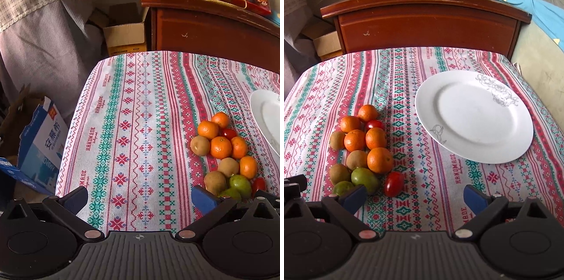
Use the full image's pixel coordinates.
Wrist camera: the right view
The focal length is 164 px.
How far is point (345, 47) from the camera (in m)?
0.326
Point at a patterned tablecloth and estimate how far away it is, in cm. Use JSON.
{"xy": [400, 72], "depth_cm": 30.3}
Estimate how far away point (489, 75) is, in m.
0.312
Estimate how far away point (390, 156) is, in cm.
19.2
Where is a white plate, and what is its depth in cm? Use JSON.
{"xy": [475, 116], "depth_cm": 24.4}
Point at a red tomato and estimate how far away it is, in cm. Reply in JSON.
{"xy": [394, 183], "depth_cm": 17.8}
